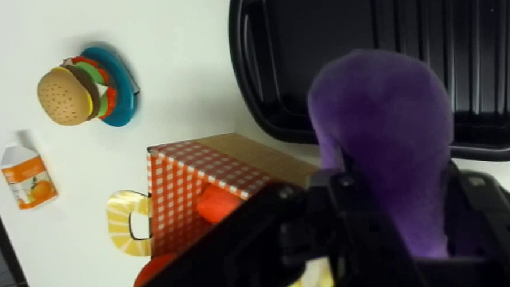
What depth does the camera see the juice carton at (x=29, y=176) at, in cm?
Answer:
64.6 centimeters
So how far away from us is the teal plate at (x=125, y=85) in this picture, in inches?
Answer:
19.5 inches
